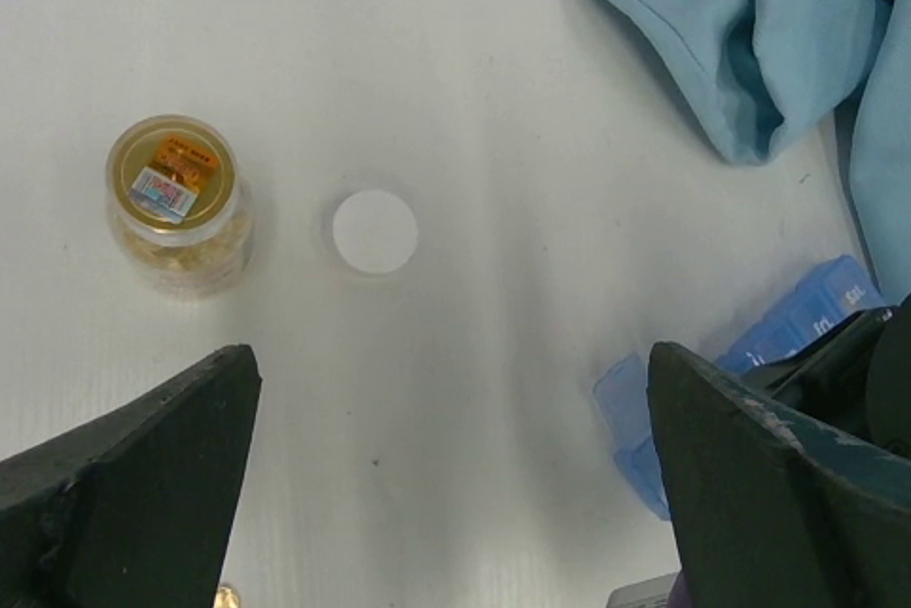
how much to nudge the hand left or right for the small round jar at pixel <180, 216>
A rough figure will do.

0.08 metres left

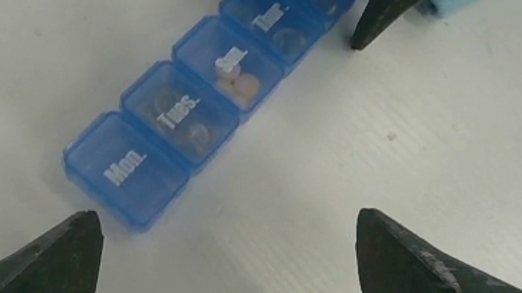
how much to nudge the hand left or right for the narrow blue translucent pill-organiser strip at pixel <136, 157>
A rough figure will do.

0.03 metres left

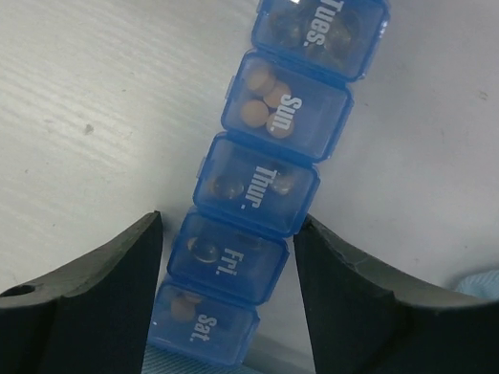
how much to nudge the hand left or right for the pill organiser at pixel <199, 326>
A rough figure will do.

0.01 metres left

